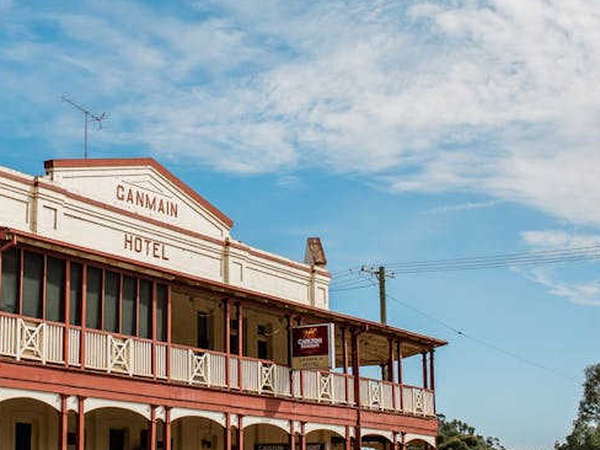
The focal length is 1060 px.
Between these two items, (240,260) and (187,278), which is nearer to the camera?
(187,278)

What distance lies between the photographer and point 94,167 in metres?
29.5

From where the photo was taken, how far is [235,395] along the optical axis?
90.1 feet

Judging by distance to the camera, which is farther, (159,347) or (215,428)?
(215,428)

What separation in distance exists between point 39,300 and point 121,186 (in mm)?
9217

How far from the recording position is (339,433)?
32003 millimetres

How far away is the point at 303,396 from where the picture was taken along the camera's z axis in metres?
30.3

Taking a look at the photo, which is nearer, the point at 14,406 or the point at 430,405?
the point at 14,406

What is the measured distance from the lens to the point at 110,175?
2998 centimetres

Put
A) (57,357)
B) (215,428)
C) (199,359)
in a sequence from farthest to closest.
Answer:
(215,428) → (199,359) → (57,357)

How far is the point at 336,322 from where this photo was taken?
32137 millimetres

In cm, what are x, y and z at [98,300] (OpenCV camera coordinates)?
(-446, 168, 2336)

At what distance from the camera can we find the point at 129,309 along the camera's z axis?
24.4 m

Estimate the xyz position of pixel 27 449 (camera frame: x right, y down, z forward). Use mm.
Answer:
(-6382, 5257, 24447)

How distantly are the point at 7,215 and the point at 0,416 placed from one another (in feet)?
17.5

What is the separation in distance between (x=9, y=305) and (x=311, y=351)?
35.4ft

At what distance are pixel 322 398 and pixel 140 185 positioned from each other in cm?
830

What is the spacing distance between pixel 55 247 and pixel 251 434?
1446cm

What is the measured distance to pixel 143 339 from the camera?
80.1 ft

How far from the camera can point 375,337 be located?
35358mm

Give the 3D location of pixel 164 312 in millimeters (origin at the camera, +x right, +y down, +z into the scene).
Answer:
(-3295, 2131, 25567)

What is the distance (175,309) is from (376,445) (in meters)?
11.9

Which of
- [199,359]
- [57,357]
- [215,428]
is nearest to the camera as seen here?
[57,357]
